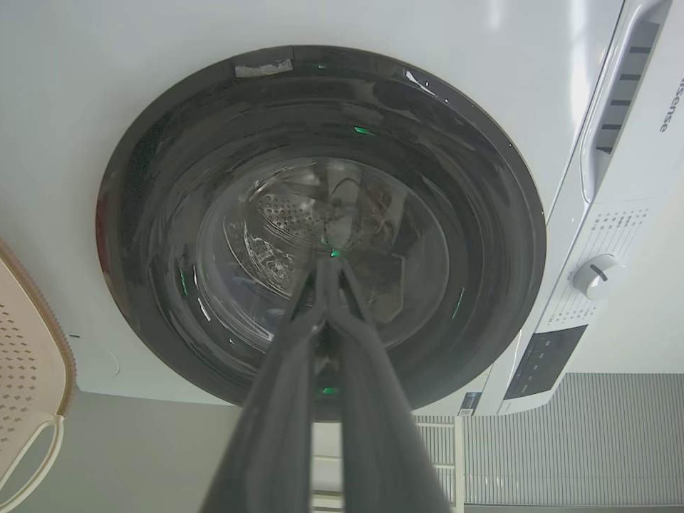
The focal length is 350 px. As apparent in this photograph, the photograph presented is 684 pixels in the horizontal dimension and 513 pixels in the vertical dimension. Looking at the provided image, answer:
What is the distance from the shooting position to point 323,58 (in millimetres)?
286

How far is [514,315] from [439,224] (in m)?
0.15

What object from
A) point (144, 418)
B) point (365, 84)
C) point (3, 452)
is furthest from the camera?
point (144, 418)

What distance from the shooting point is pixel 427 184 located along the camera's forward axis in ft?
1.17

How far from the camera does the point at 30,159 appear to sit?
0.38m

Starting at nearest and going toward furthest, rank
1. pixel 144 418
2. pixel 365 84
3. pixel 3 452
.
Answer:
pixel 365 84 → pixel 3 452 → pixel 144 418

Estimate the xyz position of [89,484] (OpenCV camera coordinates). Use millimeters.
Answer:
(-498, 452, 665)

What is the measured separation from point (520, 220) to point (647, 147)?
15.7 centimetres

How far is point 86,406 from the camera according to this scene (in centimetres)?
66.6

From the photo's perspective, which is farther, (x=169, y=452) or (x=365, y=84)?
(x=169, y=452)

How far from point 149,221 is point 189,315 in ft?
0.46

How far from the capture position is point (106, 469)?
2.335ft

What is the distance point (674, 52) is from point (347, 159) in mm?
316

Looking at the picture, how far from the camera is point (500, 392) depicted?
0.59 meters

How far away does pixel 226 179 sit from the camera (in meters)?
0.37

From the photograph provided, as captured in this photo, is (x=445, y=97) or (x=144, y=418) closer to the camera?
(x=445, y=97)

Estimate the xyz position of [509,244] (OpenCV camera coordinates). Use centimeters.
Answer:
(17.7, -1.3, 37.1)

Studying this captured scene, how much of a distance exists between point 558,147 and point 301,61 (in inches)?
10.42

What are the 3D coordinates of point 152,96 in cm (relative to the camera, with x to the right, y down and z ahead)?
(-18.8, -15.9, 33.4)

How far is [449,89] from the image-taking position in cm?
29.8

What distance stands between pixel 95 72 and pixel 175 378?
45.9 centimetres

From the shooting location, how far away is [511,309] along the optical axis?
1.359 feet

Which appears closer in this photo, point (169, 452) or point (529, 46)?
point (529, 46)
